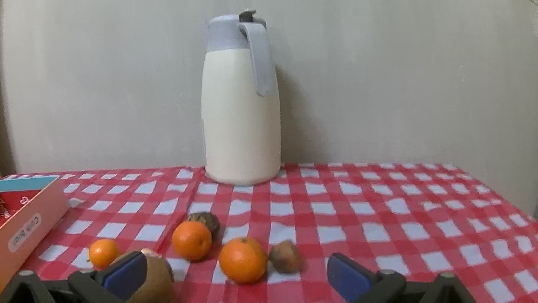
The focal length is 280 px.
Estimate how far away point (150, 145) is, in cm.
56.7
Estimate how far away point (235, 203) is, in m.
0.381
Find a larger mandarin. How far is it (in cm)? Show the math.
Pixel: (243, 260)
Endpoints: (218, 260), (268, 260)
Span in the image = 268 - 218 = 50 px
Physical span ≈ 4.3 cm
Distance = focal length · physical span / span in the image = 280 · 4.3 / 50 = 24.1 cm
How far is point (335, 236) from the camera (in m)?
0.295
